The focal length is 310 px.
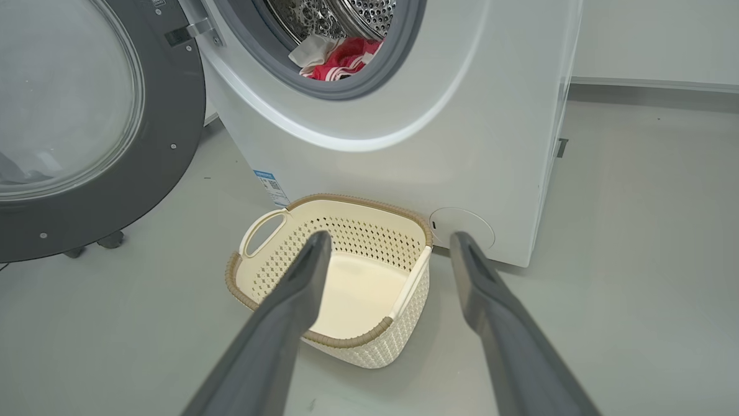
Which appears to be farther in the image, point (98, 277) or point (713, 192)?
point (98, 277)

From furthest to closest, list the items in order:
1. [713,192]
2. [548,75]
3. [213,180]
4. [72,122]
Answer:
[213,180], [713,192], [72,122], [548,75]

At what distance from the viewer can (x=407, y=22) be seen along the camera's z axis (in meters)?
0.35

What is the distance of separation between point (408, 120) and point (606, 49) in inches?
26.92

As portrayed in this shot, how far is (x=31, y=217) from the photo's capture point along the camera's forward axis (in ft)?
1.23

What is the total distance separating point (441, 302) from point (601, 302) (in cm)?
24.8

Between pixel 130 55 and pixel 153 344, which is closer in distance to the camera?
pixel 130 55

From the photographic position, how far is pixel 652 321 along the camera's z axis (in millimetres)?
419

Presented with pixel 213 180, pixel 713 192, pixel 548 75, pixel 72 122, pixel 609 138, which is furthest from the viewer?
pixel 213 180

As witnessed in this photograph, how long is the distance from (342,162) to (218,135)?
39.09 inches

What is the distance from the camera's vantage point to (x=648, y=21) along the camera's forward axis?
2.260ft

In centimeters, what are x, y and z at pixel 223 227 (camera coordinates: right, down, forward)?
(-39.0, 5.3, 83.0)

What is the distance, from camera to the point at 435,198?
0.49 meters

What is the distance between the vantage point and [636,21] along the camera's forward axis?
700 millimetres

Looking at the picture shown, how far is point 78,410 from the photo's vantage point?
1.676 feet

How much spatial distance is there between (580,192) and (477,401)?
48.7 centimetres

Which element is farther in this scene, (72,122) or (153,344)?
(153,344)

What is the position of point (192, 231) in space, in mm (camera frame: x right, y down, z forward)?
(-487, 64, 850)

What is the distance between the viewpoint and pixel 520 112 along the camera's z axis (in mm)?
343

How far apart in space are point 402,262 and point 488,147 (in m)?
0.27

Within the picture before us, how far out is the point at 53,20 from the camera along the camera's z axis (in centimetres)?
36.4

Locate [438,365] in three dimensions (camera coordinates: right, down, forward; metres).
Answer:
(0.103, 0.237, 0.442)

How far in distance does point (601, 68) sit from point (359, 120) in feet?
2.39
